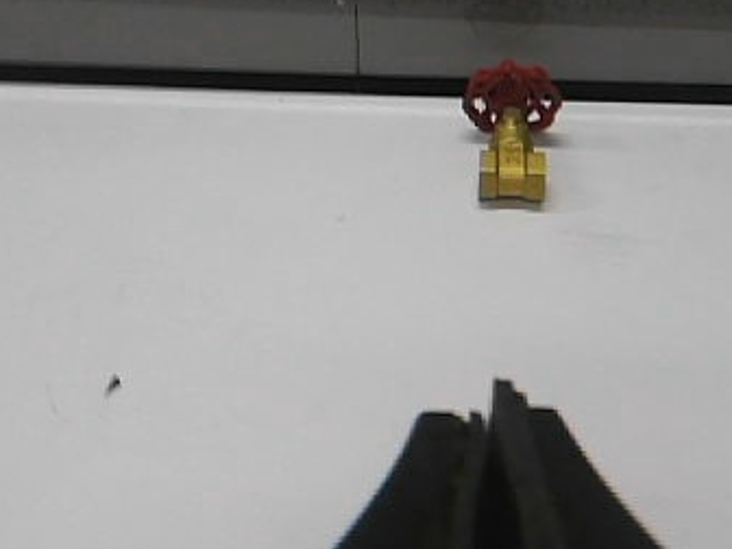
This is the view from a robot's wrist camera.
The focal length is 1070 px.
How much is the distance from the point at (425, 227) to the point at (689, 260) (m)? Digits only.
0.129
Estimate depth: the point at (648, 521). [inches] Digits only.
15.3
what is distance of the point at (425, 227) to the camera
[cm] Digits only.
52.5
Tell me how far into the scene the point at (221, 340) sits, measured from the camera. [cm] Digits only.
46.9
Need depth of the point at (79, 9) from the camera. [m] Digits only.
0.600
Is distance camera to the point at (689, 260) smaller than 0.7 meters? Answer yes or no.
Yes
